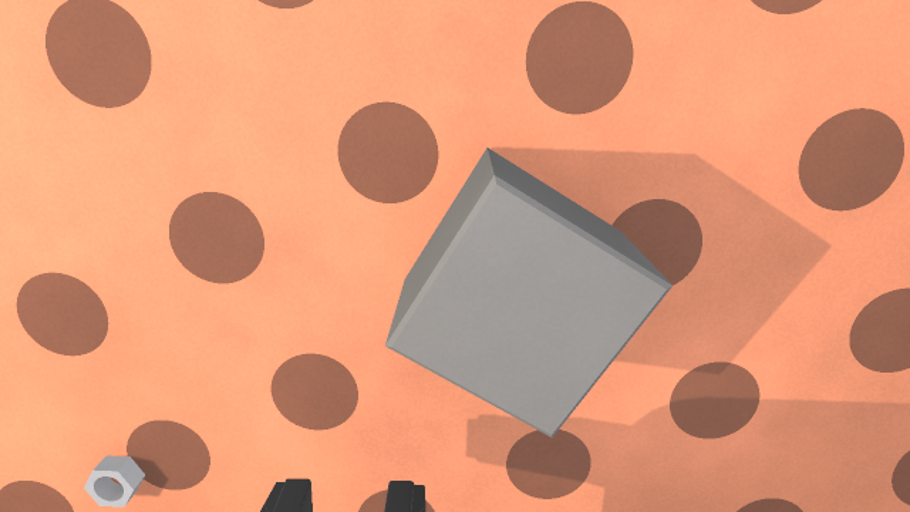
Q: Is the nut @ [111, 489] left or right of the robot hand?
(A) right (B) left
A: (B)
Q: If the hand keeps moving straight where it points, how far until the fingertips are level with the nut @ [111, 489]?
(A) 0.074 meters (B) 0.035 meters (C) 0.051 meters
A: (B)
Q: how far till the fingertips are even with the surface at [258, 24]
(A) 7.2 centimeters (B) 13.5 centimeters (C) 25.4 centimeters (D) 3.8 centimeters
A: (D)
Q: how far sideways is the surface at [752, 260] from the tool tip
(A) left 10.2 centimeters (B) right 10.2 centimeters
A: (B)
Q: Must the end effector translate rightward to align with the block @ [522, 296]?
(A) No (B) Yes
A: (B)
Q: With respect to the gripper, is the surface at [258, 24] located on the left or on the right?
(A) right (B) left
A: (B)
